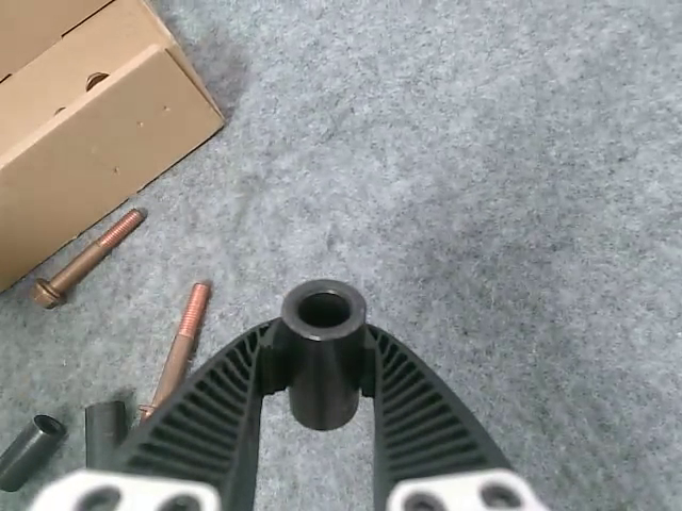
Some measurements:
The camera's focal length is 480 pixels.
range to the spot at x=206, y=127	11.6 in
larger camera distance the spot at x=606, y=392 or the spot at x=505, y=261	The spot at x=505, y=261
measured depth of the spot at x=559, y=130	9.6 in
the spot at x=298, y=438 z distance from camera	8.8 in
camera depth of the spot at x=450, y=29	11.3 in
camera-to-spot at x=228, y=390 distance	3.9 in
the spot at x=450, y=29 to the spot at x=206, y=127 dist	6.2 in
